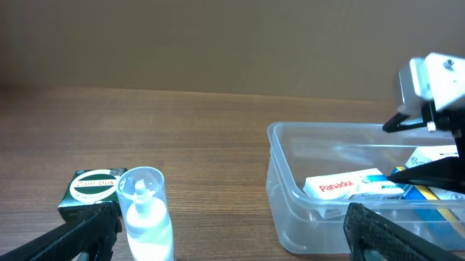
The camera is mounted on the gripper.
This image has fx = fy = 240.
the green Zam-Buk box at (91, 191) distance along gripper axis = 148 millimeters
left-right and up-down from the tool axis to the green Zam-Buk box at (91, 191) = left by 169 millimeters, down by 115 millimeters
